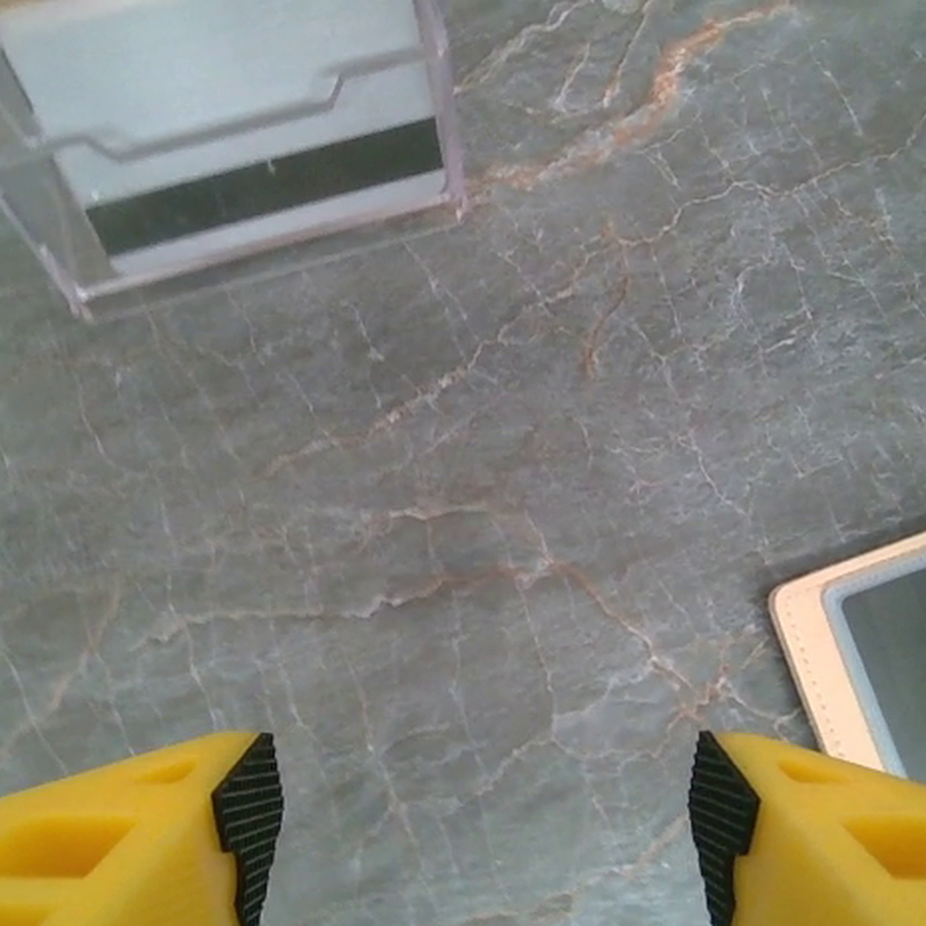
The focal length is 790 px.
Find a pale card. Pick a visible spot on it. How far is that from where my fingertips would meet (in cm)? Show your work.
Where the fingertips would meet: at (484, 769), depth ~ 9.4 cm
Pale card: at (216, 90), depth ~ 16.8 cm
Ahead = object depth - fingertip depth = 16.8 - 9.4 = 7.4 cm
Right of the fingertips ~ -5.7 cm
Down from the fingertips ~ -11.9 cm
Total distance = sqrt(ahead**2 + right**2 + down**2) = sqrt(7.4**2 + (-5.7)**2 + (-11.9)**2) = 15.1 cm
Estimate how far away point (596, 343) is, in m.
0.206
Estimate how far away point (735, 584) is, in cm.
19.9
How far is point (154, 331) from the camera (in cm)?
20.2
